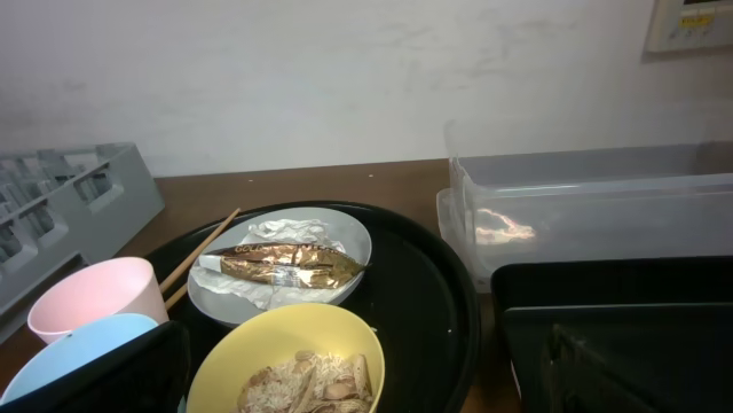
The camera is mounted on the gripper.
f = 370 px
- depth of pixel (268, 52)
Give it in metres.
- 0.55 m
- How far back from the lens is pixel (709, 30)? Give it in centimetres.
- 47 cm
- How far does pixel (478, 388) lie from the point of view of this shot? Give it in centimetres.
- 26 cm
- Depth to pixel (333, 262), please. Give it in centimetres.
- 34 cm
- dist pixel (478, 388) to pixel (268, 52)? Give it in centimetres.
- 51 cm
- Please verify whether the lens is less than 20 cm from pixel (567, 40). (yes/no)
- no
